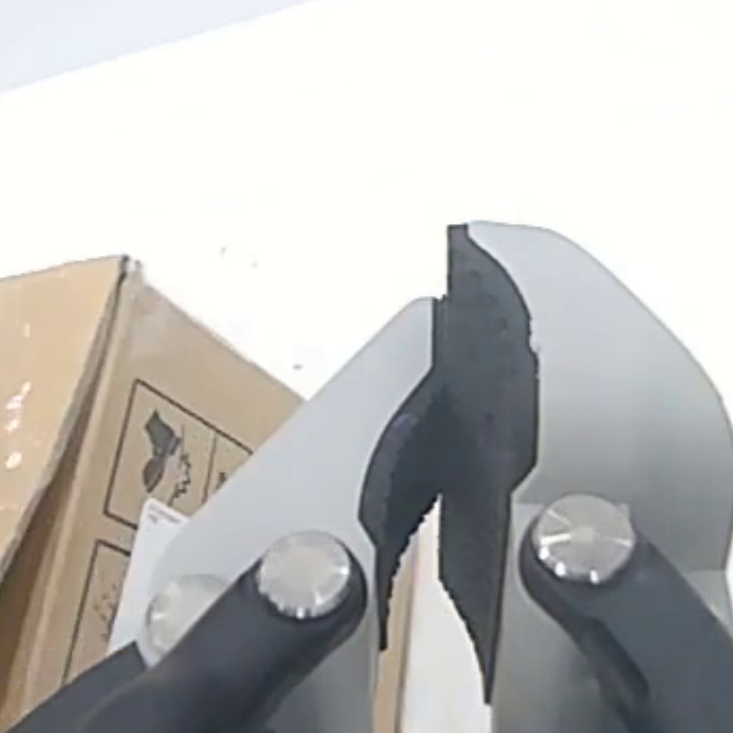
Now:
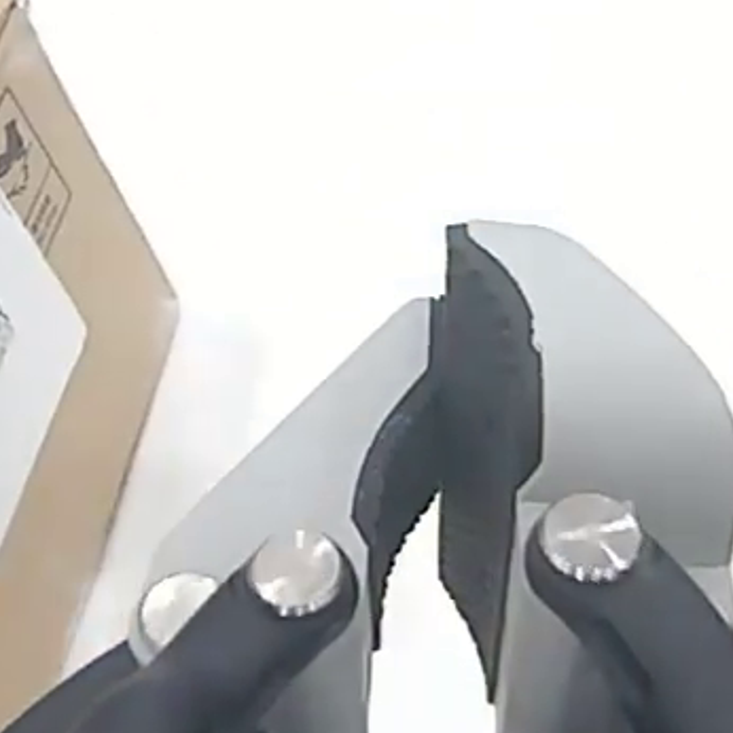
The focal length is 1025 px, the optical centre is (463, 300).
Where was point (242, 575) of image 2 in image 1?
on the gripper
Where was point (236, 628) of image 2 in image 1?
on the gripper
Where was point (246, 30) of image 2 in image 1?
[460, 122]
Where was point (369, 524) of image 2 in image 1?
on the gripper
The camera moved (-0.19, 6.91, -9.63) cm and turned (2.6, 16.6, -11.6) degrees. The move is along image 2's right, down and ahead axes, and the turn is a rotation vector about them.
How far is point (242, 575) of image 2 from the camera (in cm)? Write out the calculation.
Same point in image 1: it moves with the camera, so can't triangulate
Estimated depth ~ 8.4 cm
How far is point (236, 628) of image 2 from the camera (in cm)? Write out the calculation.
Same point in image 1: it moves with the camera, so can't triangulate
Estimated depth ~ 8.0 cm
